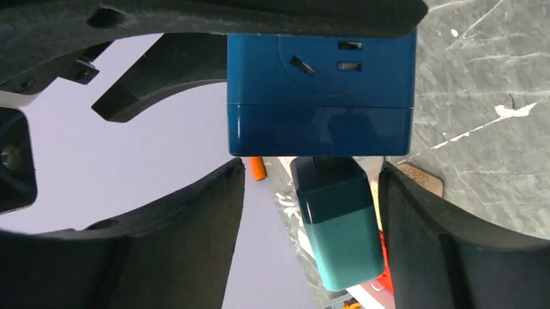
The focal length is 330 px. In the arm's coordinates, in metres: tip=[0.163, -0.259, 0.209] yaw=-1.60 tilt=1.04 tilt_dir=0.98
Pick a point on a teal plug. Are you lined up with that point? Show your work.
Teal plug: at (330, 178)
Where the gripper would land, going straight down: (531, 93)
Gap right in the picture ≈ 0.030 m, ignoring height (the point only appears left of the landing spot because of the viewpoint)
Gap up in the picture ≈ 0.012 m, ignoring height (the point only appears below the landing spot because of the viewpoint)
Picture right, in the arm's axes = (cos(yaw), sin(yaw)) = (cos(-1.60), sin(-1.60)) = (-0.029, -1.000)
Picture up, in the arm's axes = (-sin(yaw), cos(yaw)) = (1.000, -0.029)
Move = gap right × picture right + gap up × picture up = 0.030 × (-0.029, -1.000) + 0.012 × (1.000, -0.029) = (0.011, -0.030) m
Target = tip + move = (0.163, -0.259) + (0.011, -0.030) = (0.174, -0.289) m
Length of the move = √(0.011² + (-0.030)²) = 0.032 m
Lined up (within 0.02 m)? 0.032 ≥ 0.02, so no
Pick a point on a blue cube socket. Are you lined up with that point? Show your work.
Blue cube socket: at (320, 90)
Where the gripper would land, going straight down: (531, 93)
Gap right in the picture ≈ 0.029 m, ignoring height (the point only appears left of the landing spot because of the viewpoint)
Gap up in the picture ≈ 0.045 m
Picture right, in the arm's axes = (cos(yaw), sin(yaw)) = (cos(-1.60), sin(-1.60)) = (-0.029, -1.000)
Picture up, in the arm's axes = (-sin(yaw), cos(yaw)) = (1.000, -0.029)
Move = gap right × picture right + gap up × picture up = 0.029 × (-0.029, -1.000) + 0.045 × (1.000, -0.029) = (0.044, -0.030) m
Target = tip + move = (0.163, -0.259) + (0.044, -0.030) = (0.207, -0.289) m
Length of the move = √(0.044² + (-0.030)²) = 0.053 m
Lined up (within 0.02 m)? 0.053 ≥ 0.02, so no
